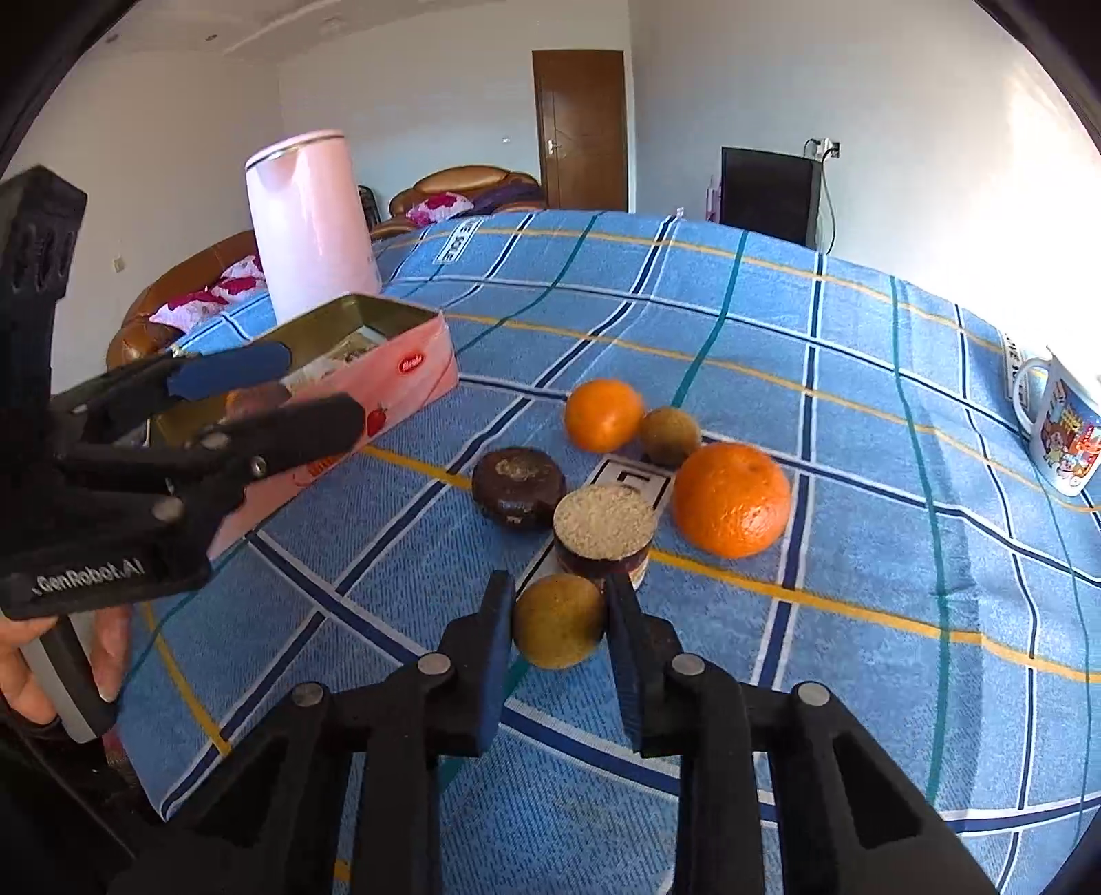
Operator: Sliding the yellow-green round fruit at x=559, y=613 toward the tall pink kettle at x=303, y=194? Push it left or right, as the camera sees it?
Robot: left
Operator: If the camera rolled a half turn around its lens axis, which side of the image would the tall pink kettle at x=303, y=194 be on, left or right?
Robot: right
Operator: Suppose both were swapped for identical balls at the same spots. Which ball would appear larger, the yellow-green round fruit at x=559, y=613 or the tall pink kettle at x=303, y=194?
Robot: the yellow-green round fruit
